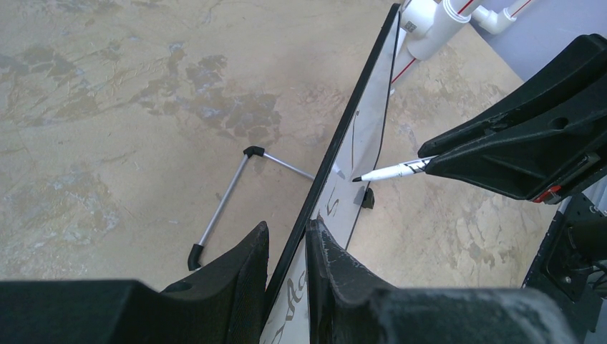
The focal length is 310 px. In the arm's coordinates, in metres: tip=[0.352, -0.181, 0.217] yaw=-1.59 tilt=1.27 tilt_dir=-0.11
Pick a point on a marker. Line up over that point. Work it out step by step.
Marker: pixel (409, 168)
Where the gripper would land: (291, 225)
Offset right in the image ~ 0.094 m
Offset up in the image ~ 0.057 m
Image right, in the arm's axes = (cos(yaw), sin(yaw)) = (cos(-1.59), sin(-1.59)) = (-0.019, -1.000)
Image up, in the arm's axes = (-sin(yaw), cos(yaw)) = (1.000, -0.019)
Move = offset right * image right + offset up * image up = 0.094 * (-0.019, -1.000) + 0.057 * (1.000, -0.019) = (0.055, -0.095) m
Goal = tip + move = (0.352, -0.181) + (0.055, -0.095) = (0.407, -0.276) m
Length of the move = sqrt(0.055**2 + (-0.095)**2) = 0.110 m
Lined up already (within 0.02 m)? 0.110 >= 0.02, so no
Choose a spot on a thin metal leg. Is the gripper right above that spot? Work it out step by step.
Thin metal leg: pixel (291, 168)
Where the gripper would land: (291, 225)
Offset right in the image ~ 0.049 m
Offset up in the image ~ 0.125 m
Image right, in the arm's axes = (cos(yaw), sin(yaw)) = (cos(-1.59), sin(-1.59)) = (-0.019, -1.000)
Image up, in the arm's axes = (-sin(yaw), cos(yaw)) = (1.000, -0.019)
Move = offset right * image right + offset up * image up = 0.049 * (-0.019, -1.000) + 0.125 * (1.000, -0.019) = (0.124, -0.051) m
Goal = tip + move = (0.352, -0.181) + (0.124, -0.051) = (0.476, -0.232) m
Length of the move = sqrt(0.124**2 + (-0.051)**2) = 0.134 m
Lined up (within 0.02 m)? 0.134 >= 0.02, so no
